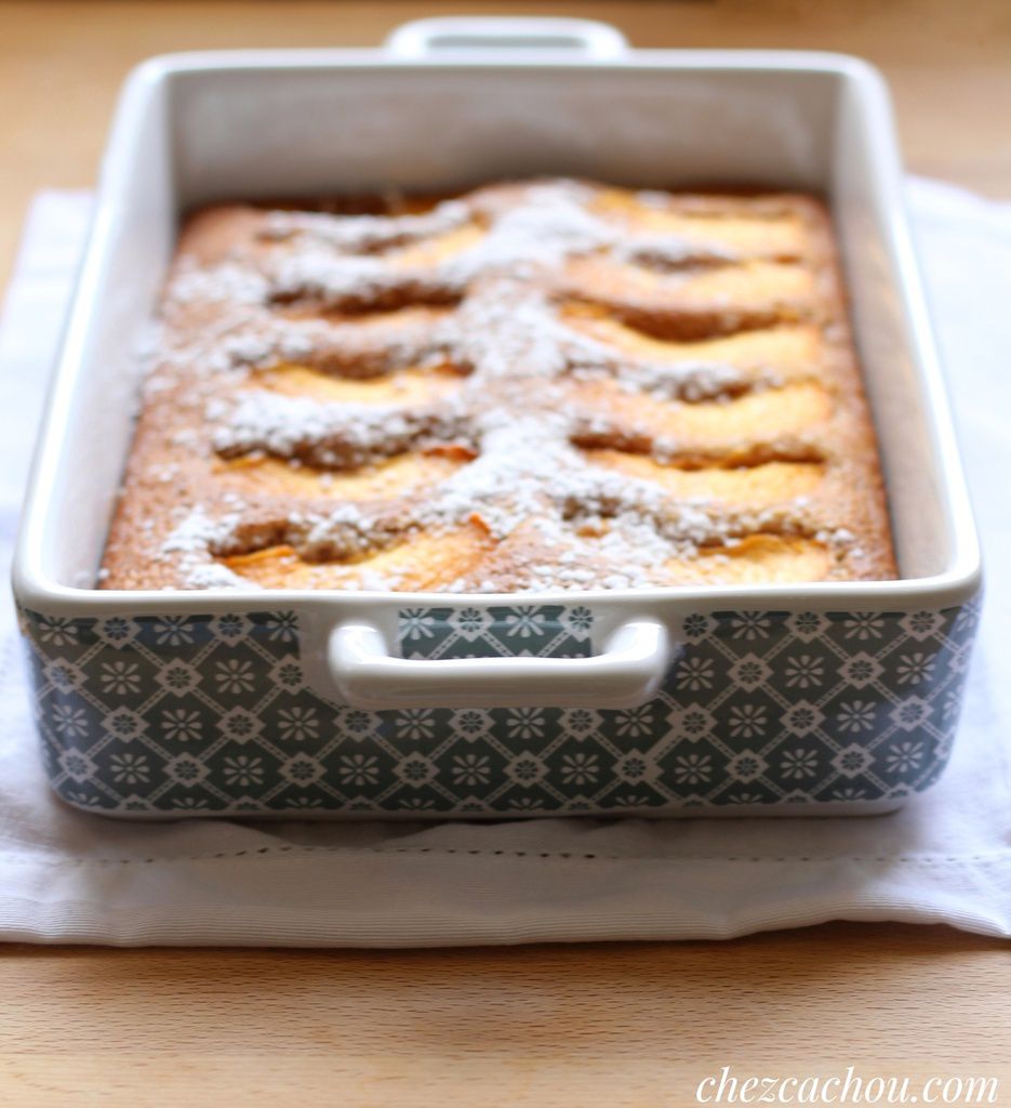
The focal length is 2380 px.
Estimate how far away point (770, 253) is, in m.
0.57
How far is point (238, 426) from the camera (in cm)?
51.4
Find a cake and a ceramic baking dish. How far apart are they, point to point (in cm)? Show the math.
Cake: pixel (504, 396), depth ≈ 51.6 cm
Ceramic baking dish: pixel (493, 657), depth ≈ 43.7 cm
Offset across the image ≈ 5.3 cm
Depth offset = 51.6 - 43.7 = 7.9 cm
Distance = √(offset across the image² + depth offset²) = √(5.3² + 7.9²) = 9.5 cm
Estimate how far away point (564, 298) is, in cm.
54.9
